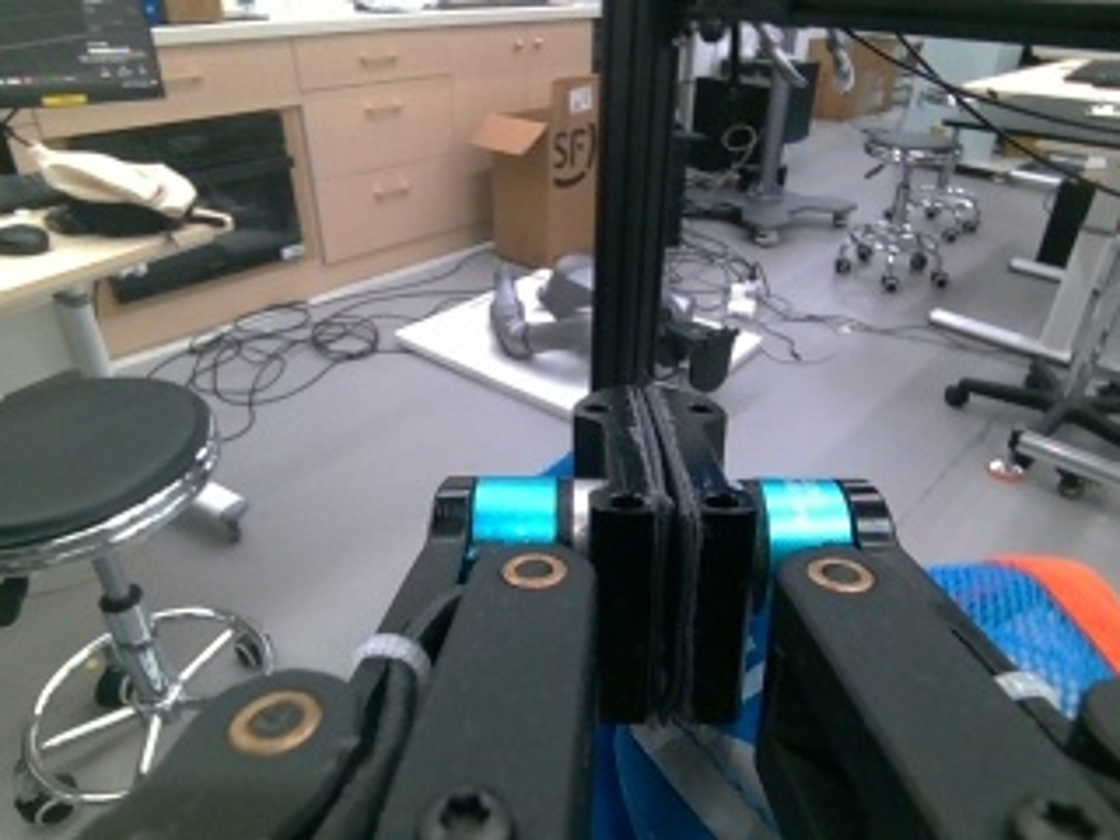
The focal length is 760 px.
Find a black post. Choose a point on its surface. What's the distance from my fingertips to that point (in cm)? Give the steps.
Where the fingertips would meet: pixel (635, 470), depth ≈ 11.4 cm
Black post: pixel (635, 194), depth ≈ 104.5 cm
Ahead = object depth - fingertip depth = 104.5 - 11.4 = 93.1 cm
Right of the fingertips ≈ 7.9 cm
Down from the fingertips ≈ -31.8 cm
Straight-line distance = sqrt(ahead^2 + right^2 + down^2) = sqrt(93.1^2 + 7.9^2 + (-31.8)^2) = 98.7 cm
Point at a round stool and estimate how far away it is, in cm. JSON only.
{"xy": [47, 463], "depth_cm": 79.7}
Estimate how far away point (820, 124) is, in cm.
467.8
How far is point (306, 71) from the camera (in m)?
2.266
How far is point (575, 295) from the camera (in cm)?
205.7
